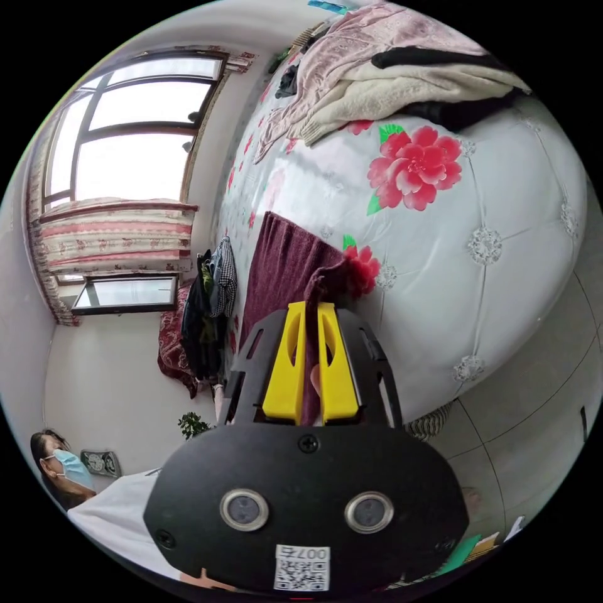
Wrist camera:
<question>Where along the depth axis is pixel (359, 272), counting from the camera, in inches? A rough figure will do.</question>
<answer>8</answer>
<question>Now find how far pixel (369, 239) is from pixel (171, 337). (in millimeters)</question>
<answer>1771</answer>
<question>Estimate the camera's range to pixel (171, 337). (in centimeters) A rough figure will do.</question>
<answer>136</answer>
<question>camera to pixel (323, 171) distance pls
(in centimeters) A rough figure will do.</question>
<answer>25</answer>
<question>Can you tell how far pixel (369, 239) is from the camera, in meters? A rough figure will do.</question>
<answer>0.19</answer>
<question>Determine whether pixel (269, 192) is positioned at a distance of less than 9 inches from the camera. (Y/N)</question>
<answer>N</answer>
